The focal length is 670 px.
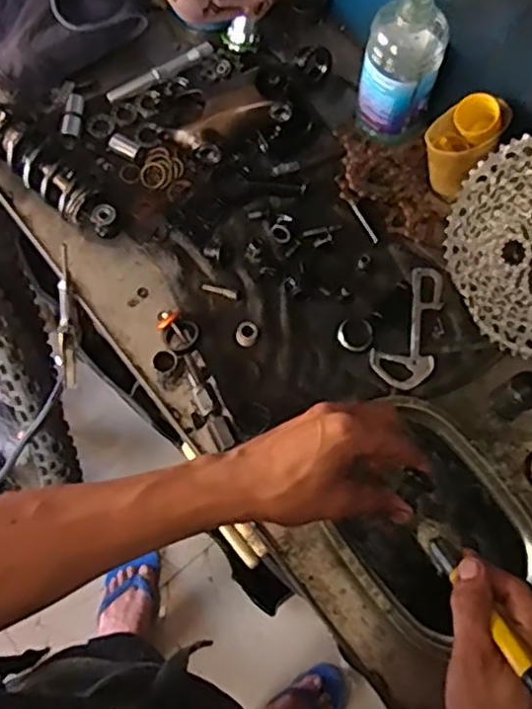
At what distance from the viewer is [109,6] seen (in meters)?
0.732

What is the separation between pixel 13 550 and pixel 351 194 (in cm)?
45.2

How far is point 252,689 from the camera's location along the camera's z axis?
129.4cm

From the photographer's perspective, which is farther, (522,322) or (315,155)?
(315,155)

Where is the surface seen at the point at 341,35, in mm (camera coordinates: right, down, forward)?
(88, -374, 762)

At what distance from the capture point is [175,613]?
4.435 feet

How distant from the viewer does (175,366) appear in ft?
1.990

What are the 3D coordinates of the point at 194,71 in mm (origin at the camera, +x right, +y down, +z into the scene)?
(-78, -311, 724)

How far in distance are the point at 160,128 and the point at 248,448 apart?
1.298 feet

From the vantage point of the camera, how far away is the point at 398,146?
70.6 cm

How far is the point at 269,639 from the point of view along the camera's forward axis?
4.304ft

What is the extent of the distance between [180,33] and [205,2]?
0.343 m

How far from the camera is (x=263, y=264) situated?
0.659 meters

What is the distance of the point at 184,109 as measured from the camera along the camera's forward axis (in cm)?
70.2

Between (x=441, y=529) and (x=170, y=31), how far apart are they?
0.609 metres

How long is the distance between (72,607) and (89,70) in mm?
1006

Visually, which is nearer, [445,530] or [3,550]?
[3,550]

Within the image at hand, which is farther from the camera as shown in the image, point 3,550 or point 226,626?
point 226,626

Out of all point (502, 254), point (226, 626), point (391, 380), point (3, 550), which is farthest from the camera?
point (226, 626)

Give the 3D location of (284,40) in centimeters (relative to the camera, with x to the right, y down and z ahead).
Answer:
(2.2, -36.0, 74.9)

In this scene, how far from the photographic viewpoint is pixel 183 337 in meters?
0.637

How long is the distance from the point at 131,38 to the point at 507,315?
516 mm

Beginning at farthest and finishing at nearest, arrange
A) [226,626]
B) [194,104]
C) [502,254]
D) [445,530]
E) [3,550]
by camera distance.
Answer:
[226,626], [194,104], [502,254], [445,530], [3,550]
